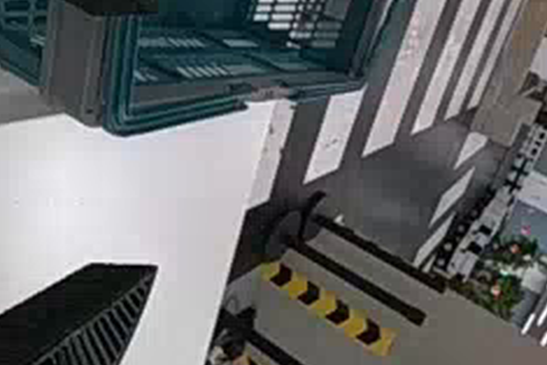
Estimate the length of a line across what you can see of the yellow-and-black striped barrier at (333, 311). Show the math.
Real size ≈ 79.5 cm
Edge pixels: (263, 267), (389, 346)
Size in the image = √((389 - 263)² + (346 - 267)²) = 149 px
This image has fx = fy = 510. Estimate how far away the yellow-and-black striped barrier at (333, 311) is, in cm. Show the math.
Distance = focal length · real size / size in the image = 510 · 79.5 / 149 = 272.1 cm
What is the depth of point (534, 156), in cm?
1369.7
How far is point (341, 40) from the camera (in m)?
0.475
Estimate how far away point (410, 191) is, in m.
5.185
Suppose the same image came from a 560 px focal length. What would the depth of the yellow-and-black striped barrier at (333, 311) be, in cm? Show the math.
Distance = focal length · real size / size in the image = 560 · 79.5 / 149 = 298.8 cm
